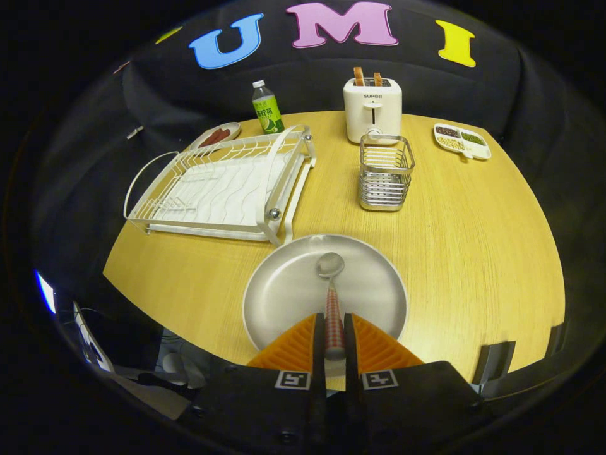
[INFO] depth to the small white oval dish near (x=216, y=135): 60.6 cm
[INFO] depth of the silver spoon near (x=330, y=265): 24.7 cm
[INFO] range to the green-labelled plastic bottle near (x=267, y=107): 43.1 cm
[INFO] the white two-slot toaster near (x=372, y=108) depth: 32.5 cm
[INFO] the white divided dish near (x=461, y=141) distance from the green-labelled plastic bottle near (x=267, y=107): 49.0 cm
